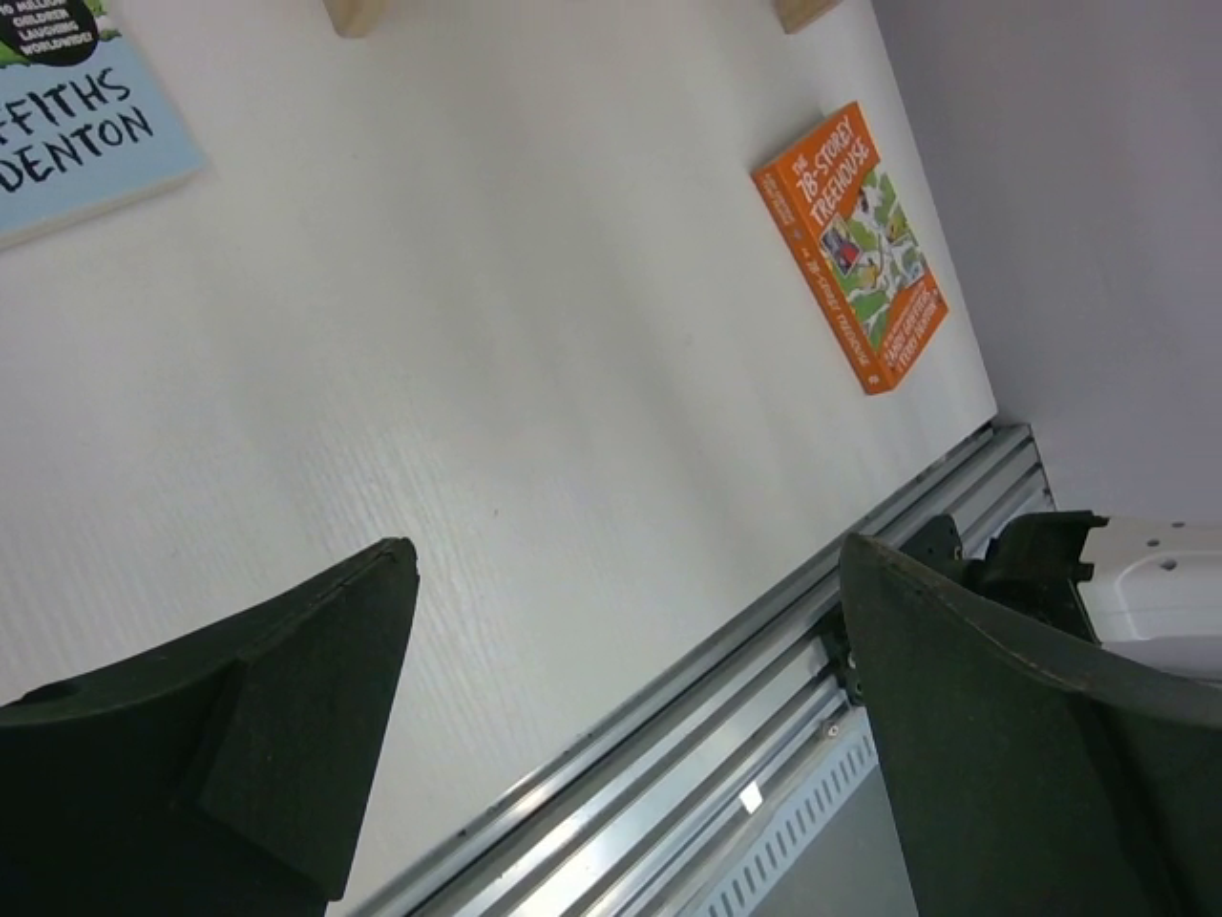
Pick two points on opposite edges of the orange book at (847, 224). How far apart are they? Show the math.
True size ~ 19.7 cm
Edges: (804, 138), (915, 360)
Size in pixels = sqrt((915 - 804)**2 + (360 - 138)**2) = 248 px
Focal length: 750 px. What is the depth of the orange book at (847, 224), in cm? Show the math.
Depth = focal length * true size / size in pixels = 750 * 19.7 / 248 = 59.6 cm
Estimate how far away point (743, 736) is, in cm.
46.5
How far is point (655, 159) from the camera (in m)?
0.48
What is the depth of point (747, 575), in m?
0.49
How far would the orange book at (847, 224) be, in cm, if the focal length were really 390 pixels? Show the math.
Depth = focal length * true size / size in pixels = 390 * 19.7 / 248 = 31.0 cm
